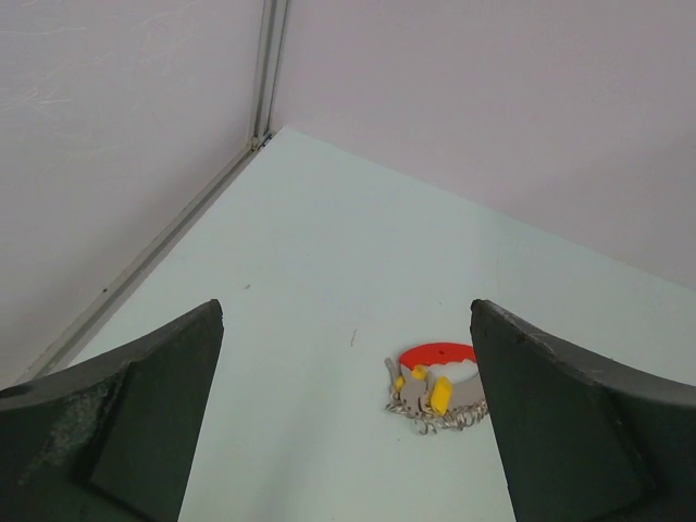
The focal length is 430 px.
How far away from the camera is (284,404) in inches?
16.49

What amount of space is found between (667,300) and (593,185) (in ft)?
0.802

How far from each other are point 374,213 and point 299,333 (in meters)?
0.263

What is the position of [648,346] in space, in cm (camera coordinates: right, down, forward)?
(44.5, 12.3, 63.1)

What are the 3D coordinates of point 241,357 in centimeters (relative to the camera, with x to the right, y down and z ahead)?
(-11.4, 9.7, 44.0)

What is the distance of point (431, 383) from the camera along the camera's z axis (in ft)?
1.551

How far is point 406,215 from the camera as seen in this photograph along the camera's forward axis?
0.686m

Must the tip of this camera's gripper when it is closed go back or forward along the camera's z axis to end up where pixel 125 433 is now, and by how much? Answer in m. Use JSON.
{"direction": "back", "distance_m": 0.063}

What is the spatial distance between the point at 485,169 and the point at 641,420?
70.8 cm

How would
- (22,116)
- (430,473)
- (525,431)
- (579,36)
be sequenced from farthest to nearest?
(579,36) > (430,473) > (22,116) > (525,431)

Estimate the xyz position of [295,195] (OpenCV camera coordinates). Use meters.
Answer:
(-0.086, -0.105, 0.646)

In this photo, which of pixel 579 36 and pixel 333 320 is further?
pixel 579 36

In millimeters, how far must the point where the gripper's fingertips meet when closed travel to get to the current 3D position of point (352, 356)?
340

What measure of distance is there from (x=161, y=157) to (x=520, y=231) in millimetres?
584

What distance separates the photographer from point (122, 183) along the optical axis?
0.454 metres

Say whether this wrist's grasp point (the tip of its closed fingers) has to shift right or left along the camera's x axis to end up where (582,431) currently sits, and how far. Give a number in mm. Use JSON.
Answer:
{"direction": "right", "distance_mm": 46}

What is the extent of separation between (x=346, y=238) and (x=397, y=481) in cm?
32.5

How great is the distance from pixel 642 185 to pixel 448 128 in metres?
0.320

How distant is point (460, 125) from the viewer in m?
0.688

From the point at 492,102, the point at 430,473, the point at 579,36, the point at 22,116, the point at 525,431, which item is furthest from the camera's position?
the point at 492,102

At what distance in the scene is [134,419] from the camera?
0.089 meters

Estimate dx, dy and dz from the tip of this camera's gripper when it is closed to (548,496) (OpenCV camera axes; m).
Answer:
(0.046, 0.035, -0.055)

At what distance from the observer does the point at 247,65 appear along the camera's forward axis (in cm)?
64.1

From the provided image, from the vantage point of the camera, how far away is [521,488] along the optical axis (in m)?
0.110

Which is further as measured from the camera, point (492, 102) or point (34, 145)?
point (492, 102)

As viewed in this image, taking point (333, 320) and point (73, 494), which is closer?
point (73, 494)

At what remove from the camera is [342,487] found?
0.381 m
